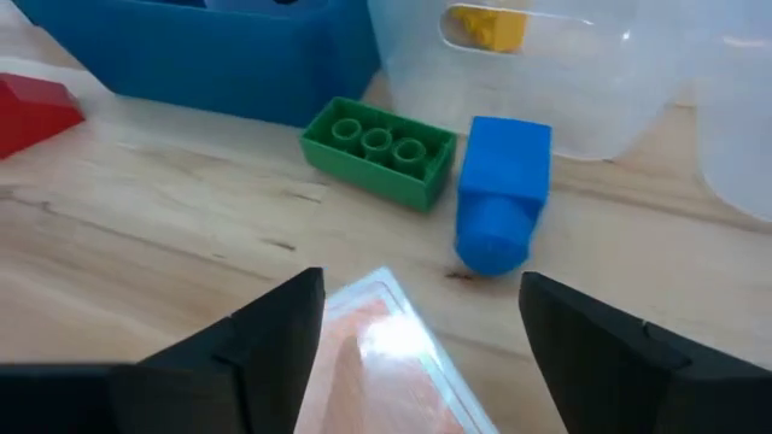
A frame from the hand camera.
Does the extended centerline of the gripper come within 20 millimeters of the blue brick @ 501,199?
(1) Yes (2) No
2
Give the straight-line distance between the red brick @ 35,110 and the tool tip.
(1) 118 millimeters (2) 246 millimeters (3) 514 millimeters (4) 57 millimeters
2
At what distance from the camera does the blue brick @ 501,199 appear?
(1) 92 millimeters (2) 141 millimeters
2
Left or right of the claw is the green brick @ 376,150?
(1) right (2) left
2
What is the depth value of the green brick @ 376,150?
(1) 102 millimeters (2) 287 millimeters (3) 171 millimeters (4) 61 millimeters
3
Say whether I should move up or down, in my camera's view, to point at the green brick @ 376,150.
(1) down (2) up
2
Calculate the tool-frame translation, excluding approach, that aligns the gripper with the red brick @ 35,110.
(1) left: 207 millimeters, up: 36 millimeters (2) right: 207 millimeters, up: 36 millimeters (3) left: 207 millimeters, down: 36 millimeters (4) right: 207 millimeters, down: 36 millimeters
1
